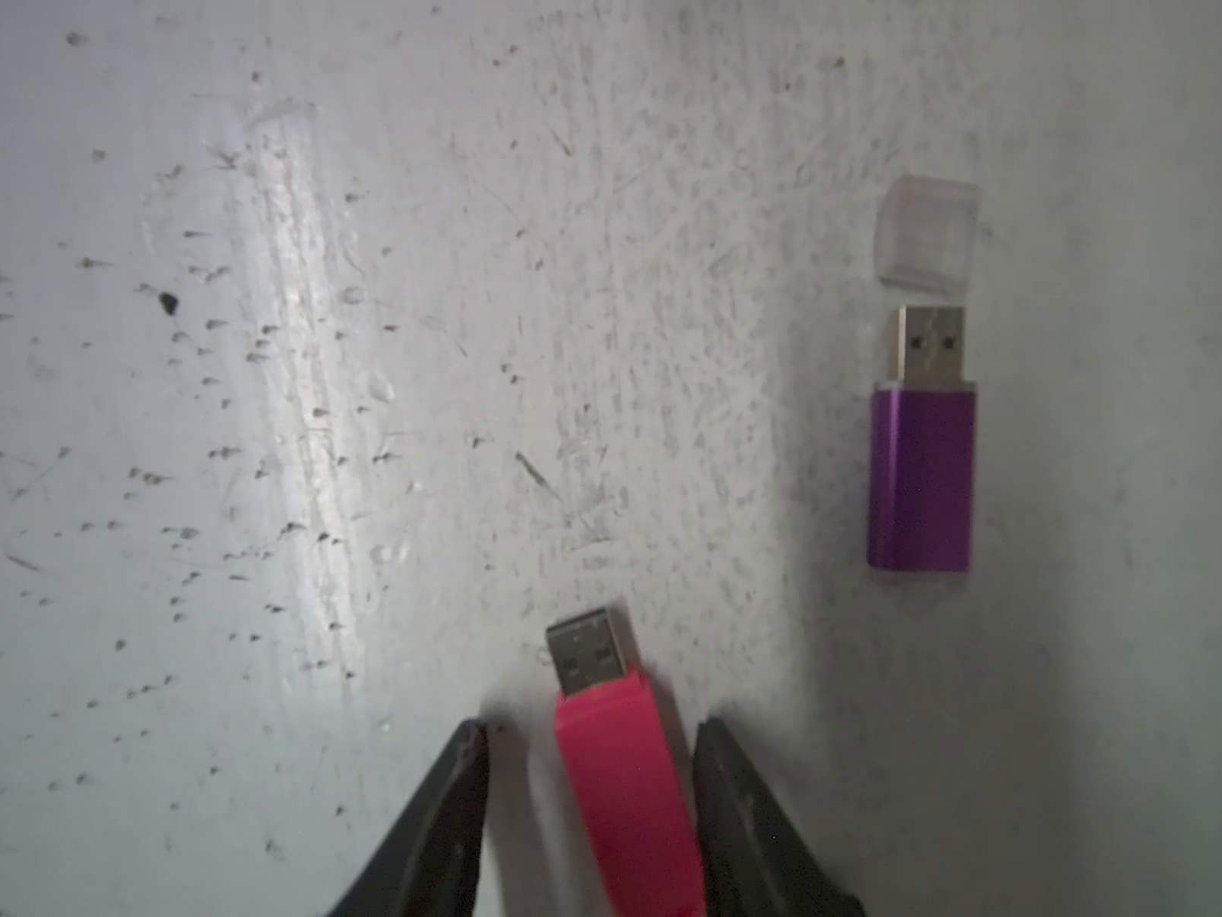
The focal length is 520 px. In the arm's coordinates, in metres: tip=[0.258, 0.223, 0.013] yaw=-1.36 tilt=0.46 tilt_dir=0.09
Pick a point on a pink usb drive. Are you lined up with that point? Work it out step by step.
Pink usb drive: at (619, 763)
Where the gripper would land: (595, 748)
Offset right in the picture ≈ 0.003 m
Offset up in the picture ≈ 0.000 m
Picture right, in the arm's axes = (cos(yaw), sin(yaw)) = (cos(-1.36), sin(-1.36)) = (0.209, -0.978)
Picture up, in the arm's axes = (-sin(yaw), cos(yaw)) = (0.978, 0.209)
Move = offset right × picture right + offset up × picture up = 0.003 × (0.209, -0.978) + 0.000 × (0.978, 0.209) = (0.001, -0.003) m
Goal = tip + move = (0.258, 0.223) + (0.001, -0.003) = (0.259, 0.220) m
Distance to move = √(0.001² + (-0.003)²) = 0.003 m
Lined up (within 0.02 m)? 0.003 < 0.02, so yes
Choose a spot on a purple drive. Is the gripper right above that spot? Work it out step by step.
Purple drive: at (920, 476)
Where the gripper would land: (595, 748)
Offset right in the picture ≈ 0.058 m
Offset up in the picture ≈ 0.047 m
Picture right, in the arm's axes = (cos(yaw), sin(yaw)) = (cos(-1.36), sin(-1.36)) = (0.209, -0.978)
Picture up, in the arm's axes = (-sin(yaw), cos(yaw)) = (0.978, 0.209)
Move = offset right × picture right + offset up × picture up = 0.058 × (0.209, -0.978) + 0.047 × (0.978, 0.209) = (0.058, -0.047) m
Goal = tip + move = (0.258, 0.223) + (0.058, -0.047) = (0.316, 0.176) m
Distance to move = √(0.058² + (-0.047)²) = 0.075 m
Lined up (within 0.02 m)? 0.075 ≥ 0.02, so no
